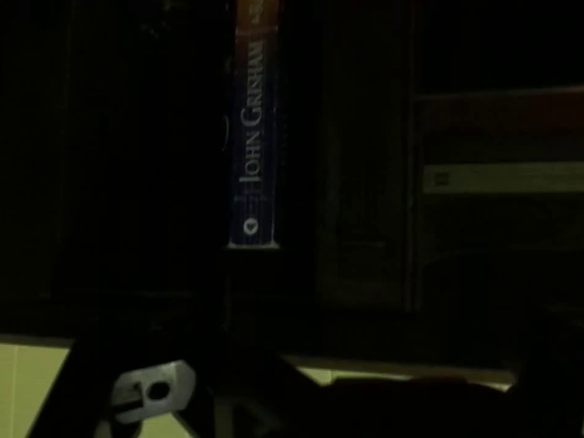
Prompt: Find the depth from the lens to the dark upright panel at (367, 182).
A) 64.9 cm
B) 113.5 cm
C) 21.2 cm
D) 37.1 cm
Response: C

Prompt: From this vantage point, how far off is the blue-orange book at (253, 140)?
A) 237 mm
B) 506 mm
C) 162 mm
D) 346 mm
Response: A

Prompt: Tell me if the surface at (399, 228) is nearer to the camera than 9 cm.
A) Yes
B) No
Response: B

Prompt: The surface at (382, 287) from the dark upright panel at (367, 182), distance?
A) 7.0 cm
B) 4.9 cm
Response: B

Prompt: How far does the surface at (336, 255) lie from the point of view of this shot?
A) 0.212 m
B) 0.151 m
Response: A

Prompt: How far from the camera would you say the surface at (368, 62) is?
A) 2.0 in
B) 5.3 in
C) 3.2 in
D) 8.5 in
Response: D

